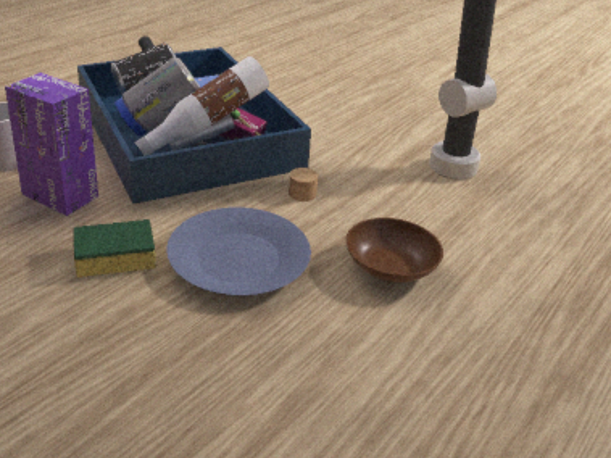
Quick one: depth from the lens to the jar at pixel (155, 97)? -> roughly 1059 mm
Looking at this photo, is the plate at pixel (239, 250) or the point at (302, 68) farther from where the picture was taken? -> the point at (302, 68)
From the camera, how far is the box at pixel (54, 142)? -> roughly 917 mm
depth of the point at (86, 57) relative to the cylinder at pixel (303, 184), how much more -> roughly 446 mm
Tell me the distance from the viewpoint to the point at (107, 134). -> roughly 1108 mm
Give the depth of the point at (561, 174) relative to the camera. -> roughly 1189 mm
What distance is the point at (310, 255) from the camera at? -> roughly 922 mm
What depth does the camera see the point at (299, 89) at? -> roughly 1413 mm
